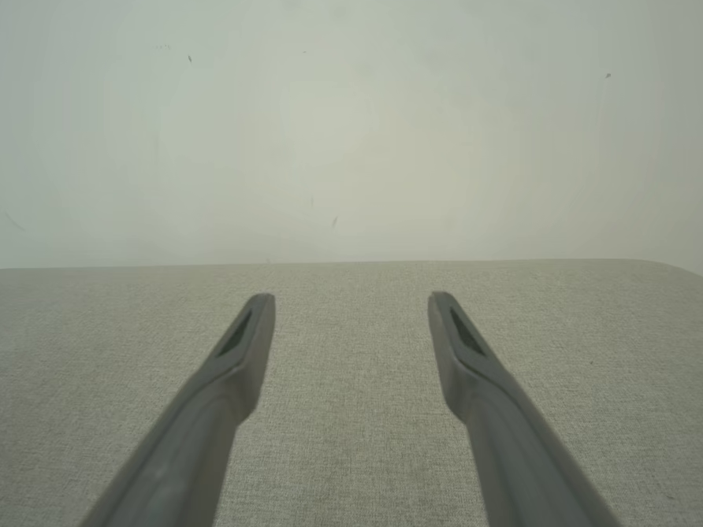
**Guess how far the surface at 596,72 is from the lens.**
47.8 centimetres

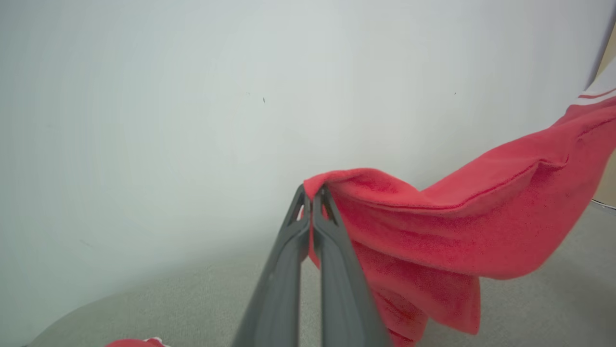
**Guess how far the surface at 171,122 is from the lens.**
43.0 centimetres

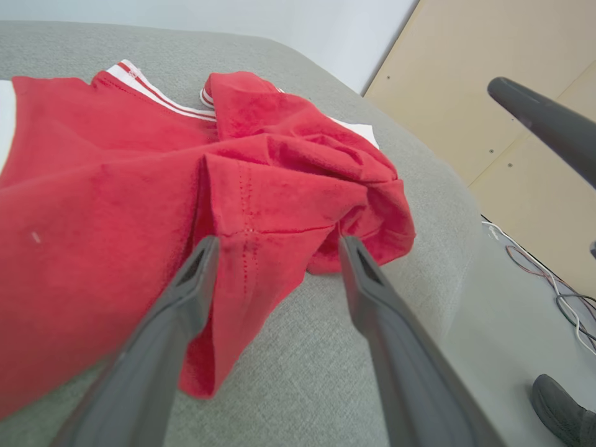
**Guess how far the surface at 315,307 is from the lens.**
18.5 centimetres

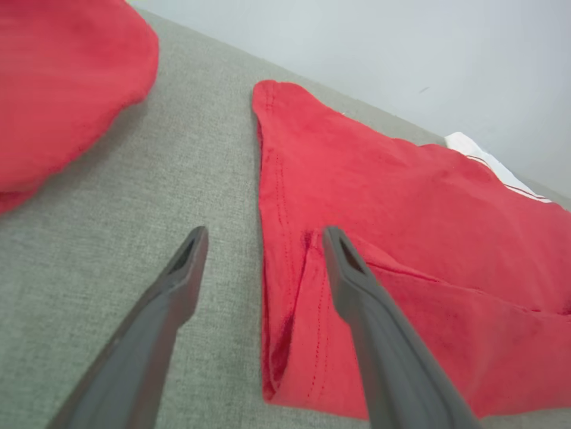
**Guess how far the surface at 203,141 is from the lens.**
18.5 centimetres

